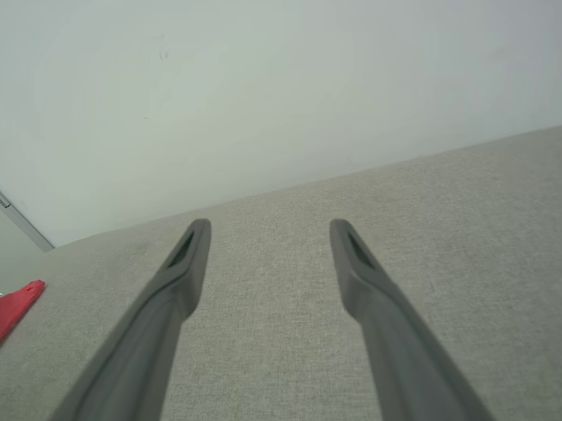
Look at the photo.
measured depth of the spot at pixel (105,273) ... 43.1 cm
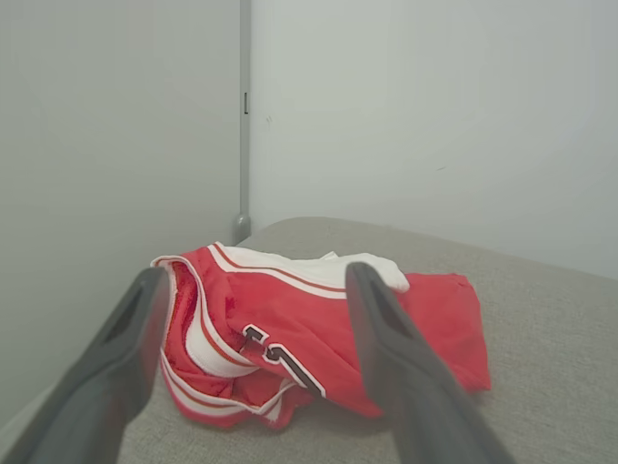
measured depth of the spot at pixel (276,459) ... 25.1 cm
